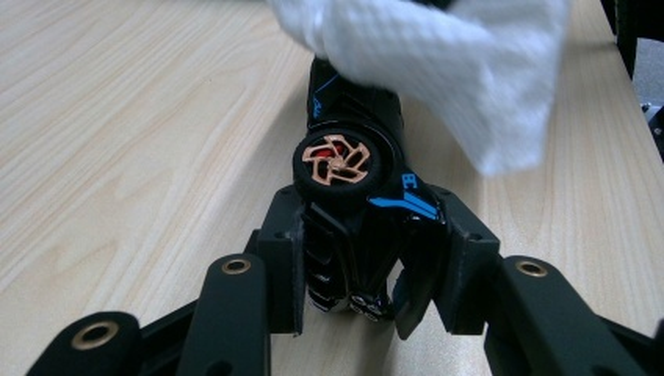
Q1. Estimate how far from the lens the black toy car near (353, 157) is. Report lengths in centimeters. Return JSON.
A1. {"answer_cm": 8.9}

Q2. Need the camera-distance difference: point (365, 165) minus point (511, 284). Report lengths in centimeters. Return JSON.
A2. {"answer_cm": 2.5}

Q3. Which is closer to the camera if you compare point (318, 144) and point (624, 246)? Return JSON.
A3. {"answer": "point (318, 144)"}

